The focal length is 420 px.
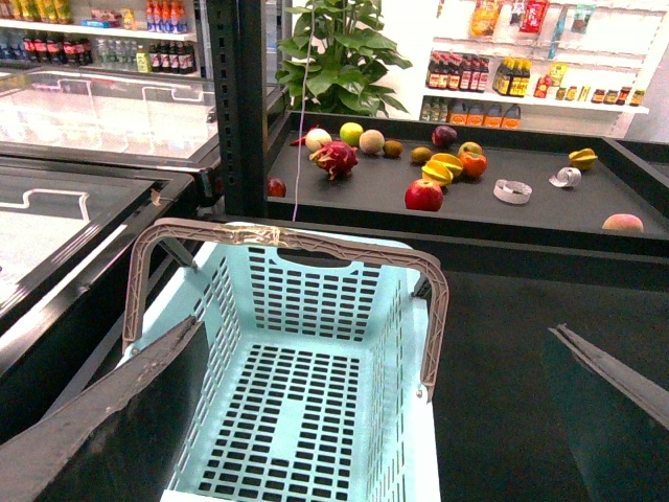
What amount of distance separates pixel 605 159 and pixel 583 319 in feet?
3.259

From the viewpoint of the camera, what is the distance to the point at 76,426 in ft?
0.211

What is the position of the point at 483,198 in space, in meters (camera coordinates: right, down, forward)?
(0.442, -0.173, 1.231)

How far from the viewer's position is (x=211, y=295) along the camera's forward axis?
556mm

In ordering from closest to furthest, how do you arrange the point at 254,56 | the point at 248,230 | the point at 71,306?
the point at 248,230, the point at 71,306, the point at 254,56

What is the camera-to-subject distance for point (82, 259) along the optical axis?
24.12 inches

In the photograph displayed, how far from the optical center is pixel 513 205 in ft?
3.952

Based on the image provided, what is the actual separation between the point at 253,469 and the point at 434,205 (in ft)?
2.568

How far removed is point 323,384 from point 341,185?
733 millimetres

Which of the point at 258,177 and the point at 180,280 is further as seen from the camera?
the point at 258,177

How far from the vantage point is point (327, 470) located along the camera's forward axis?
0.519 m

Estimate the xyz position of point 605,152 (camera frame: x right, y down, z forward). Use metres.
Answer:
(0.996, -0.383, 1.516)

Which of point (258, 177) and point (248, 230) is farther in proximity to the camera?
point (258, 177)

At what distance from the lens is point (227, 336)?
61.5 centimetres

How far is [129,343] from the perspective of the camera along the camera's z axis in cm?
39.2

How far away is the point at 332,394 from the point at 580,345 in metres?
0.555

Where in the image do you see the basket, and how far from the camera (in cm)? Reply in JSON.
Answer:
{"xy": [314, 303], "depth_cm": 65.9}

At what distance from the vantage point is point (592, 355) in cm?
8.6
